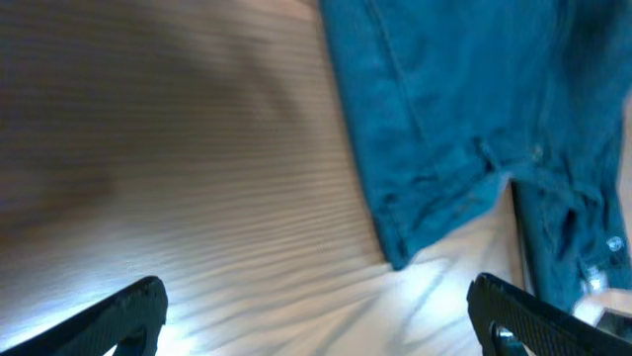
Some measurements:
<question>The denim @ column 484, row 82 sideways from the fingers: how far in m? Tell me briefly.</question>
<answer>Something like 0.15m to the right.</answer>
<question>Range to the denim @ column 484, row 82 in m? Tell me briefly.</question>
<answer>It's about 0.28m away.</answer>
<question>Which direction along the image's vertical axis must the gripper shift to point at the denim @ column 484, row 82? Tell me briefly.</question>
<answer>Up, in its own frame.</answer>
